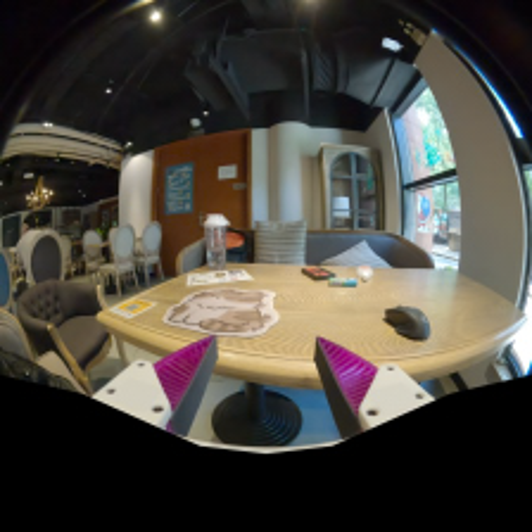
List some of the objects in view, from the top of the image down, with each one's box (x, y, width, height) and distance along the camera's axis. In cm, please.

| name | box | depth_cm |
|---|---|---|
| white printed paper | [218, 164, 20, 16] | 303.1 |
| clear plastic cup | [204, 214, 26, 57] | 77.8 |
| striped cushion | [254, 221, 52, 43] | 168.8 |
| white dining chair | [135, 221, 29, 64] | 303.9 |
| white dining chair | [97, 223, 41, 71] | 242.3 |
| white dining chair | [83, 230, 21, 50] | 269.4 |
| striped cushion | [321, 240, 71, 28] | 149.8 |
| small white round object | [356, 266, 17, 17] | 64.0 |
| white printed paper | [188, 268, 64, 17] | 75.5 |
| brown and white placemat | [164, 287, 114, 50] | 43.1 |
| yellow and white card | [112, 299, 42, 19] | 42.8 |
| black computer mouse | [385, 306, 45, 34] | 29.5 |

